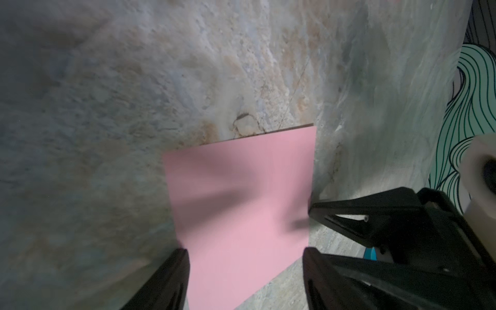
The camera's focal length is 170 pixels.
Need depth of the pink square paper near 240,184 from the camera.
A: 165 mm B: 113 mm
B: 113 mm
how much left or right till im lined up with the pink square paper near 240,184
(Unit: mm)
Left: 3 mm.
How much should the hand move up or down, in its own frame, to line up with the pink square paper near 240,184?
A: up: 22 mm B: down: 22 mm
A: up: 22 mm
